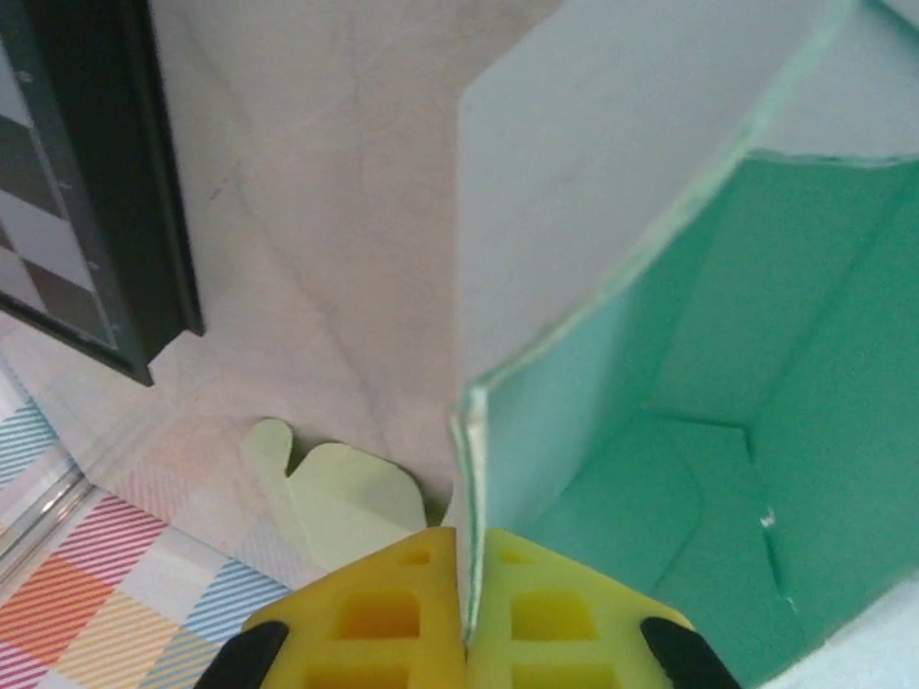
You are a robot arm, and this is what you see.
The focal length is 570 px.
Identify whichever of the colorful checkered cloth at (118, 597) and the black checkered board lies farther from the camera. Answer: the colorful checkered cloth
